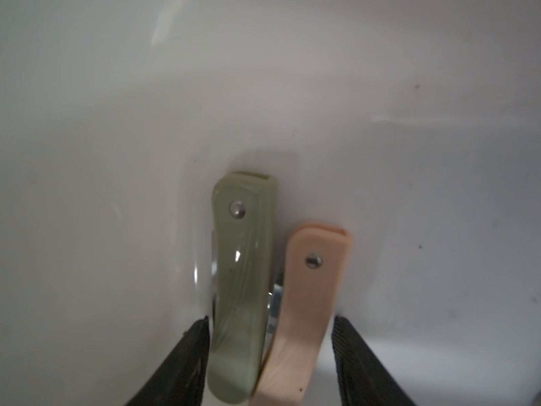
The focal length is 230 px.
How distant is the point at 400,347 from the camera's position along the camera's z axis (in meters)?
0.099

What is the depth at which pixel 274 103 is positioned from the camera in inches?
2.94

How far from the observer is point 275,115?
0.249ft

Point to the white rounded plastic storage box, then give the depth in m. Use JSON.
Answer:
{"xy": [445, 157], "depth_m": 0.074}

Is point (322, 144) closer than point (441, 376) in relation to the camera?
Yes

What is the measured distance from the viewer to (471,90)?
6.7 centimetres

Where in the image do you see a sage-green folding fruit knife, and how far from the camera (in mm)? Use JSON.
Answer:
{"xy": [240, 281], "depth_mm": 82}

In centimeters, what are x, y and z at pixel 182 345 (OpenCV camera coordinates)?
(-3.0, 4.6, 7.8)

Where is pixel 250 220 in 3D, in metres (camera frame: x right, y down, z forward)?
(-0.007, 0.005, 0.075)

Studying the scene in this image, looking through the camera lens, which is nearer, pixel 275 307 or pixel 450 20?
pixel 450 20

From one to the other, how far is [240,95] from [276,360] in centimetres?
9.7

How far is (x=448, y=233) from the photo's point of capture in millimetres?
82

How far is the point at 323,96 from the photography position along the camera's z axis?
0.073m

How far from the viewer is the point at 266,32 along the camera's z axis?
0.069 meters

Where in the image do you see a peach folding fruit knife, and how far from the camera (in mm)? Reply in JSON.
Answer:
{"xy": [305, 299], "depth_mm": 86}

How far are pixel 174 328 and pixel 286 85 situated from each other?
11.5 centimetres

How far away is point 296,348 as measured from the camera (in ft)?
0.302

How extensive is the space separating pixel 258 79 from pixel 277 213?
44 mm

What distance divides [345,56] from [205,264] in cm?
8.9
